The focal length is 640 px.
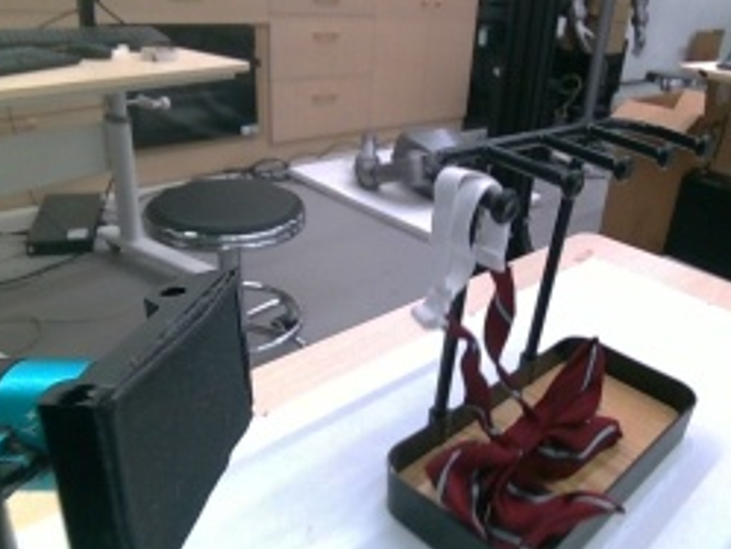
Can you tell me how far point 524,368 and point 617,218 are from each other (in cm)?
200.6

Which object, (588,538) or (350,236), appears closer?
(588,538)

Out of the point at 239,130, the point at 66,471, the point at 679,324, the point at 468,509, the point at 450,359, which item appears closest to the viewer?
the point at 66,471

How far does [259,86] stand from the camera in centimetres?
274.8

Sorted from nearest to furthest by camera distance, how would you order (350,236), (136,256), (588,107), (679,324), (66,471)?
(66,471)
(679,324)
(136,256)
(350,236)
(588,107)

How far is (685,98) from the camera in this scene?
224.4cm

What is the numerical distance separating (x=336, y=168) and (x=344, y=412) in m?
2.523

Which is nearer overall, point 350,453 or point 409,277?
point 350,453

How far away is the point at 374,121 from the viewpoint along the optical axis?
10.577 feet

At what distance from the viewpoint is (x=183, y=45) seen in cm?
248.2

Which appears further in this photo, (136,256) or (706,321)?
(136,256)

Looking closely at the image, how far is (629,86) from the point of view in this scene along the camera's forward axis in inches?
149.68

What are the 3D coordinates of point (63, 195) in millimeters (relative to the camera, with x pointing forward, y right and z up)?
(2310, -1033, 274)

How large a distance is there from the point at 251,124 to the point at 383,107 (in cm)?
75.0

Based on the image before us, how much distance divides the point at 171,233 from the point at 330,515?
0.984 meters

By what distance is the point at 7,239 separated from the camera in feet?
6.915

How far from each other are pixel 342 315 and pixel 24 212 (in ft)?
4.120

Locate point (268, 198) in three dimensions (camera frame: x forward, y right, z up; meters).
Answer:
(1.381, -0.201, 0.162)

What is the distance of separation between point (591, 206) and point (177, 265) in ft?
5.664

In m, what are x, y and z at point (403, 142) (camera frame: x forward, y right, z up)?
(2.532, 0.158, 0.527)

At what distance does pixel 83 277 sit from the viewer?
1.900m

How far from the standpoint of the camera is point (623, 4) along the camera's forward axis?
11.492 ft

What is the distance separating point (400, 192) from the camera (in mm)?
2600
